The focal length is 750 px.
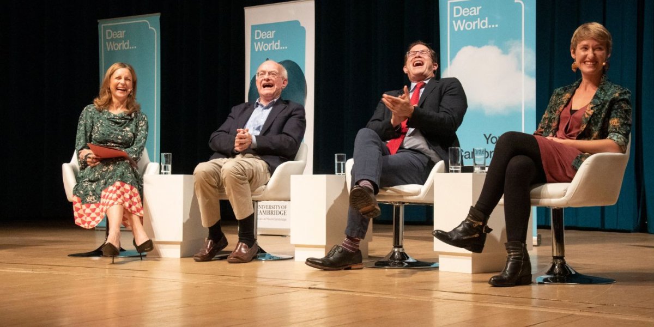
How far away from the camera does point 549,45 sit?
662 cm

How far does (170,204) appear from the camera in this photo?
406 cm

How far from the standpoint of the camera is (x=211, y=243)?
391cm

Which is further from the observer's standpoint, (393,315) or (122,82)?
(122,82)

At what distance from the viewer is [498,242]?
342 centimetres

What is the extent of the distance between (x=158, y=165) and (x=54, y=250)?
0.88 meters

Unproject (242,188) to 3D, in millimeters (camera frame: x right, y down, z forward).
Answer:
(-428, 125, 3775)

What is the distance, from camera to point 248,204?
12.5 feet

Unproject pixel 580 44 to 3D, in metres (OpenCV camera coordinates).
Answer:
(1.03, -0.48, 3.04)

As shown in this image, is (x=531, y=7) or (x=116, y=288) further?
(x=531, y=7)

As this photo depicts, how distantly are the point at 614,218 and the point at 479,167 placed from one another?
3456mm

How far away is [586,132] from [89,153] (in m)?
2.54

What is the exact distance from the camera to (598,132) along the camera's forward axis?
2955 millimetres

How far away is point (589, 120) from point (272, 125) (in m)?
1.78

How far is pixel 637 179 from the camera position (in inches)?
249

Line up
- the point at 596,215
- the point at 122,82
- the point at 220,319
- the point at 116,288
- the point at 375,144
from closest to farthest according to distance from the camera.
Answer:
the point at 220,319 < the point at 116,288 < the point at 375,144 < the point at 122,82 < the point at 596,215

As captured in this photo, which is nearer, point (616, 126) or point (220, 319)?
point (220, 319)

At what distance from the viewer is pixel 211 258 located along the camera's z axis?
391 centimetres

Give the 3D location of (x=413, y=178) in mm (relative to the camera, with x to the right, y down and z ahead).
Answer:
(407, 71, 3516)

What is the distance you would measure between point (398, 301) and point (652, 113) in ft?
14.7

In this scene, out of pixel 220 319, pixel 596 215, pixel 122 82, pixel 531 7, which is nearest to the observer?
pixel 220 319

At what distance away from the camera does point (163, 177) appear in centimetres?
406

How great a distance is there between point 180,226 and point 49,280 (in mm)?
1101
